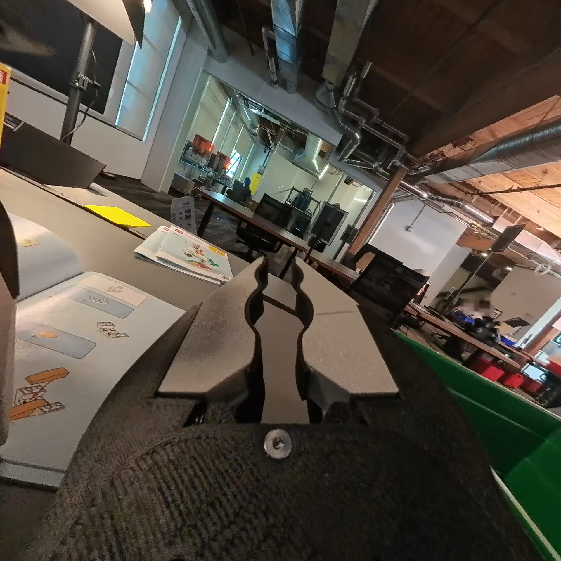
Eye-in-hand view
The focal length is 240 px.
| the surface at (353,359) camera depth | 0.07m |
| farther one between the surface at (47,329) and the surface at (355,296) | The surface at (355,296) |
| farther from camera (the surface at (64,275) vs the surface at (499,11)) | The surface at (499,11) |
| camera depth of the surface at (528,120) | 2.79m |
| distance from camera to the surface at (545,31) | 2.06m |
